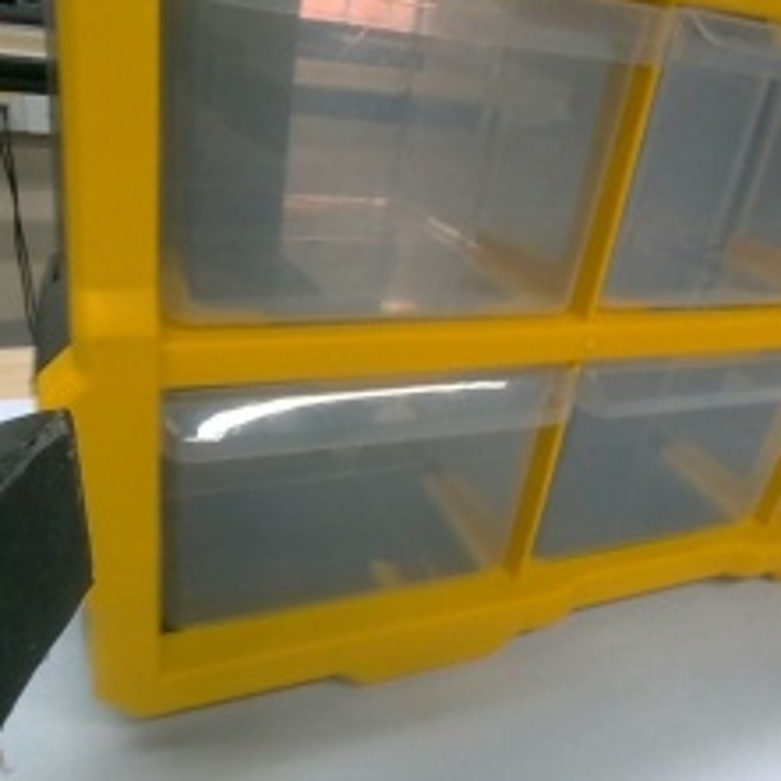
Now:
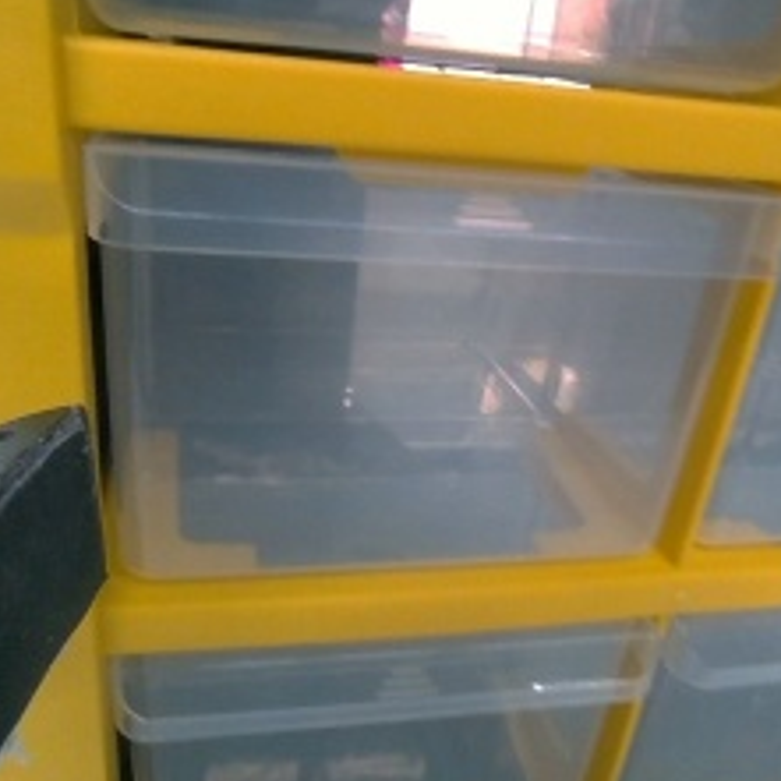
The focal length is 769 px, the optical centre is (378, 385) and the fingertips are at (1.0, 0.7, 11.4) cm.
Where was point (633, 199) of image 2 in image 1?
out of view
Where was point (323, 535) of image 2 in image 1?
[316, 297]
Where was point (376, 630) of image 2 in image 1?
[366, 365]
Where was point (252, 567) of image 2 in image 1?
[268, 316]
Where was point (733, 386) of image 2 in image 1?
[624, 173]
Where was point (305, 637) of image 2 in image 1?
[313, 371]
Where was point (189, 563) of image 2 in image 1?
[222, 314]
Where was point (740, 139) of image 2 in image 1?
out of view
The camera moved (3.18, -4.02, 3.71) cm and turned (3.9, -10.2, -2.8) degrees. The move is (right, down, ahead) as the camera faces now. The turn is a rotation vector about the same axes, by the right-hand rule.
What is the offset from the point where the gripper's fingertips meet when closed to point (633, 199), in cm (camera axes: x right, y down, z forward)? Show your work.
In image 1: out of view, so can't triangulate
Estimated depth ~ 12.7 cm
Right of the camera = (x - centre x) * depth / focal length = (633 - 378) * 12.7 / 769 = 4.2 cm
Down from the camera = (y - centre y) * depth / focal length = (199 - 385) * 12.7 / 769 = -3.1 cm
From the fingertips = (right, down, depth) - fingertips = (4.2, -3.1, 12.7) - (1.0, 0.7, 11.4) = (3.2, -3.8, 1.3) cm
Between the fingers? no
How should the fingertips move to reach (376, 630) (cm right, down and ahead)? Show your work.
In image 1: (366, 365)
Lens distortion: small
Corrected for the turn = (366, 365) rotated by (-3.9, 10.2, 2.8) degrees = (504, 420)
Shift in y = 420 - 630 = -210 px
Pixels from centre = 420 - 385 = 35 px
Depth = (focal length * move down - pixels from centre * move ahead) / shift = (769 * (-4.02) - 35 * 3.71) / (-210) = (-3091.38 - 129.85) / (-210) = -3221.23 / (-210) = 15.3 cm
Right of the camera = (x - centre x) * depth / focal length = (376 - 378) * 15.3 / 769 = 0.0 cm
Down from the camera = (y - centre y) * depth / focal length = (630 - 385) * 15.3 / 769 = 4.9 cm
From the fingertips = (right, down, depth) - fingertips = (0.0, 4.9, 15.3) - (1.0, 0.7, 11.4) = (-1.0, 4.2, 3.9) cm
Between the fingers? no
